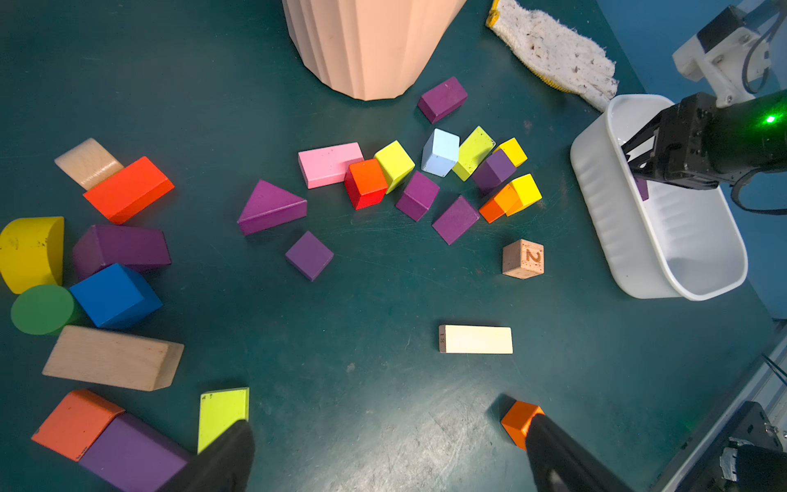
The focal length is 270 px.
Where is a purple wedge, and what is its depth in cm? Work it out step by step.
Location: (455, 219)
Opposite edges: (440, 235), (471, 205)
Size in the image = √((471 - 440)² + (235 - 205)²) = 43 px
Physical size ≈ 4.2 cm
Depth = focal length · physical size / size in the image = 270 · 4.2 / 43 = 26.4 cm
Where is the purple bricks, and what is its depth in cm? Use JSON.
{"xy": [273, 206], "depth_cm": 22.4}
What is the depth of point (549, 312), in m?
0.316
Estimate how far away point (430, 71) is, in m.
0.340
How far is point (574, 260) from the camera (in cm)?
34.4
